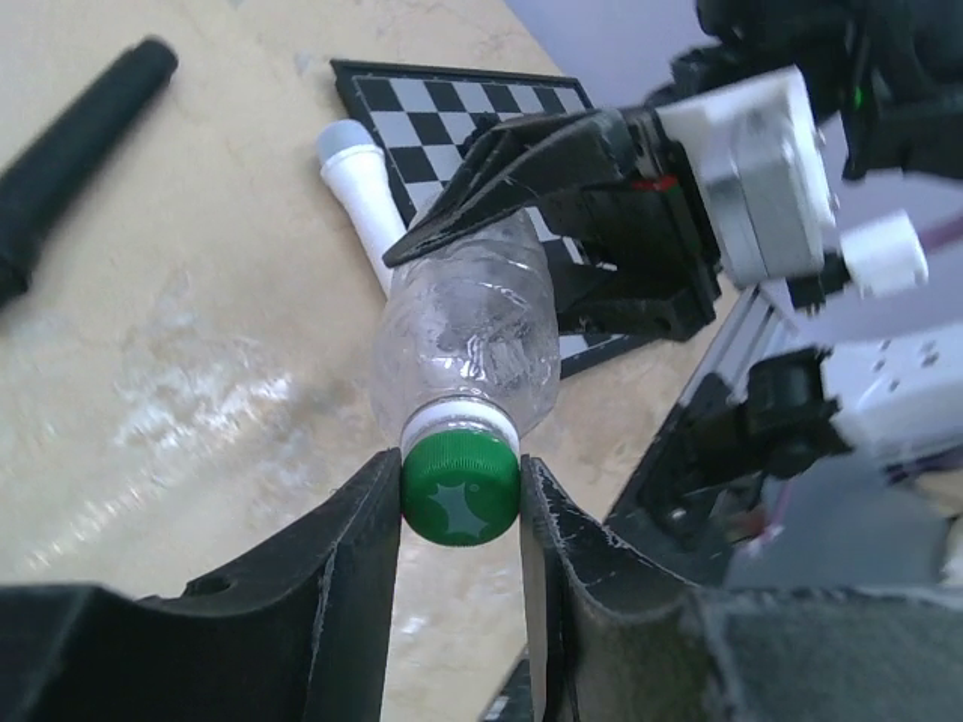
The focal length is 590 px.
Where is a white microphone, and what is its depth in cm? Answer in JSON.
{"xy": [349, 154], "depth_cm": 42.1}
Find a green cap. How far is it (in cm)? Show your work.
Location: (459, 474)
Edge pixels: (461, 430), (461, 545)
Apparent size = 545 - 430 = 115 px
Physical size ≈ 2.8 cm
Distance = focal length × physical size / apparent size = 590 × 2.8 / 115 = 14.4 cm
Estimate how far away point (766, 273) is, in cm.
16.7
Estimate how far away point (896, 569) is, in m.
0.668
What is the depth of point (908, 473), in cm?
72.5
